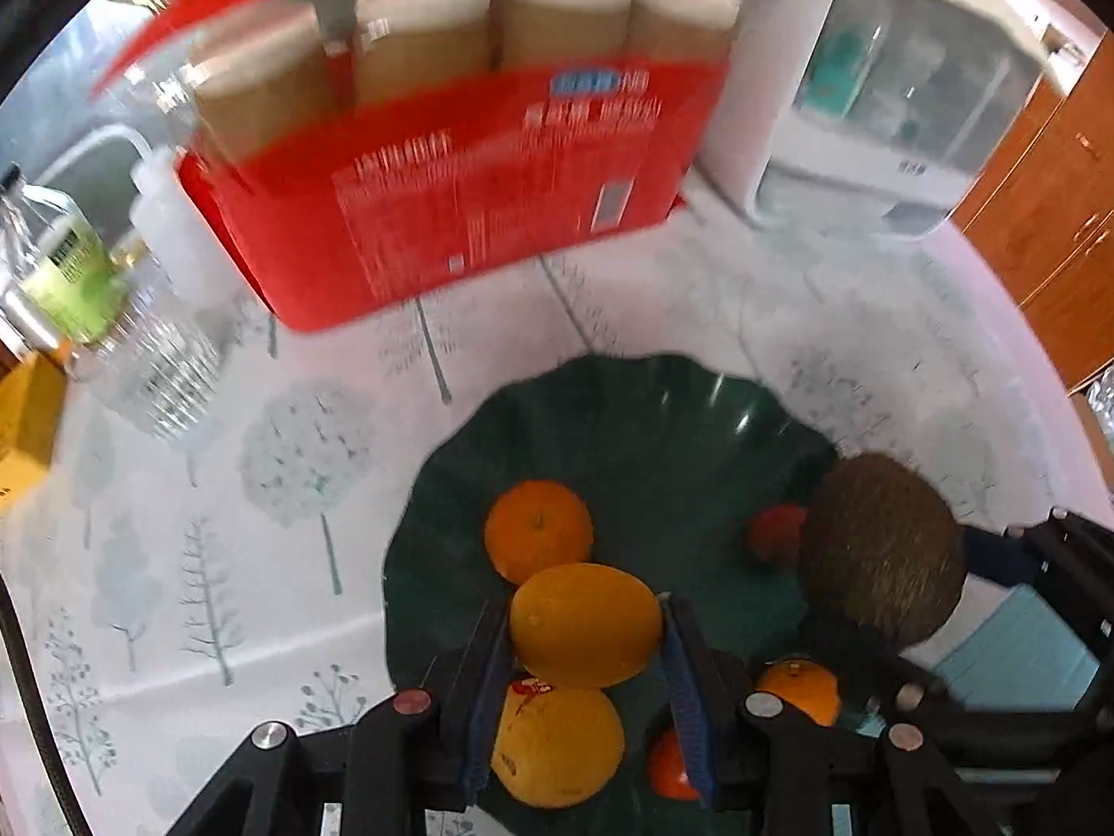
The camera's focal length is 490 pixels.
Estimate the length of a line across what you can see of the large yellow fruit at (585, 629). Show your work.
True size ≈ 3.0 cm
Edges: (585, 563), (585, 688)
Apparent size = 688 - 563 = 125 px
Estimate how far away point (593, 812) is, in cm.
17.6
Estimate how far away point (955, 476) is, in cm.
26.6
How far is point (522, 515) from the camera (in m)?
0.19
